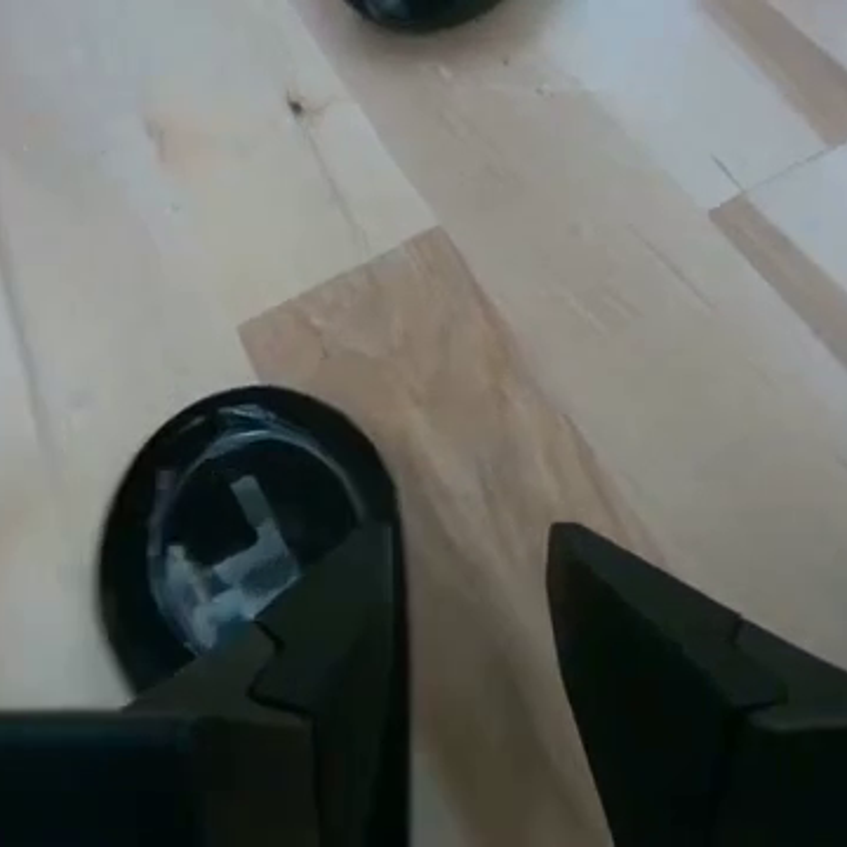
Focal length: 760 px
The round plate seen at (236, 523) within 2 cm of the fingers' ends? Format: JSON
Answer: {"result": false}
